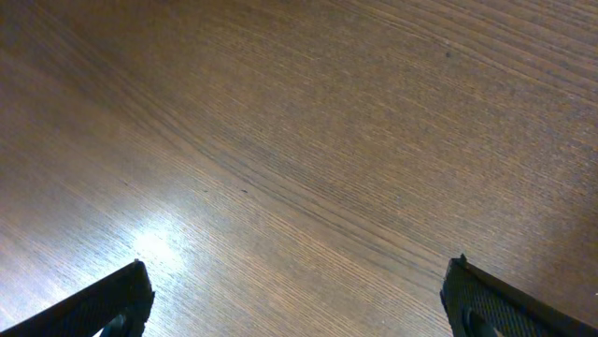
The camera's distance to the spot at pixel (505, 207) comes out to 0.215 metres.
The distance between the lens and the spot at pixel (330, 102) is 0.246 metres.
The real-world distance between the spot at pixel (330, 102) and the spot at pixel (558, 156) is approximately 0.164 metres.
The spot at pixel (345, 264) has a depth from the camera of 0.248 metres.
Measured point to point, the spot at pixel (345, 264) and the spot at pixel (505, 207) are 0.125 metres apart.
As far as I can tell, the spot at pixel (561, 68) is 0.203 metres from the camera.
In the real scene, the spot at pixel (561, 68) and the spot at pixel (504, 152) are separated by 0.065 metres, point to point.
